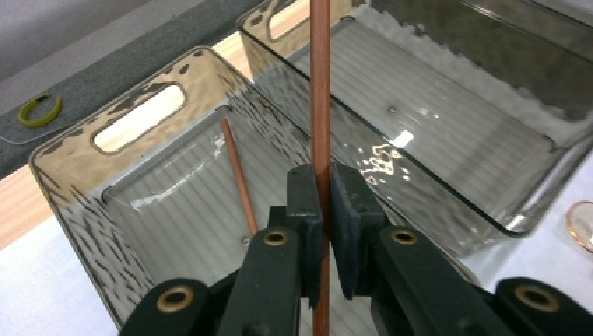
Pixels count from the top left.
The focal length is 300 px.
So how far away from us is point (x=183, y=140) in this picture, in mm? I'd estimate 298mm.
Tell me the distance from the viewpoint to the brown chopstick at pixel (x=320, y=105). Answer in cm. It's about 9.0cm away.
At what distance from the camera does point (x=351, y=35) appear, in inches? 13.7in from the camera.
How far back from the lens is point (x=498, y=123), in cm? About 28.4cm.
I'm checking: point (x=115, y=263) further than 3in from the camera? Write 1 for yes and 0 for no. 1
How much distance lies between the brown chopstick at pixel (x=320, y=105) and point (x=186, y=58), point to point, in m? They're about 0.201m apart.
